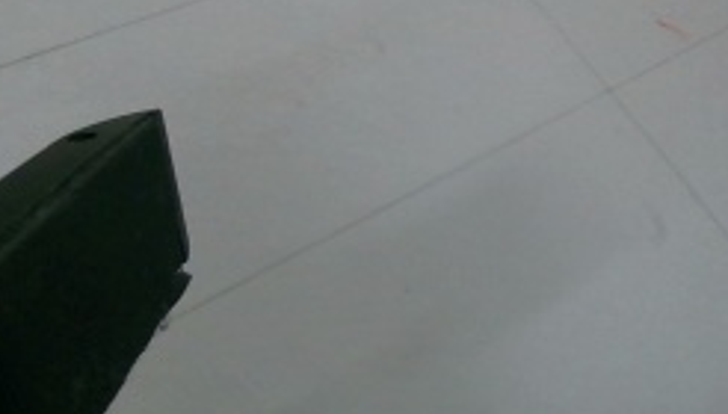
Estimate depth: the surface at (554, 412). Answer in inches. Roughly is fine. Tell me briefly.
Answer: Depth: 6 inches.
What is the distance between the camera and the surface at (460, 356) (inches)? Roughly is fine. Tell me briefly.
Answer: Looks like 7 inches.
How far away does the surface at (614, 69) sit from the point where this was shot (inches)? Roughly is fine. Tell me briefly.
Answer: Estimated at 8 inches.
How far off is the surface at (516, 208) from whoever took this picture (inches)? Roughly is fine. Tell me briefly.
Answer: Estimated at 7 inches.
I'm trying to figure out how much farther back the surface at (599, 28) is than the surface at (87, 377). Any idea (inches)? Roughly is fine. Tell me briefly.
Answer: 6 inches.
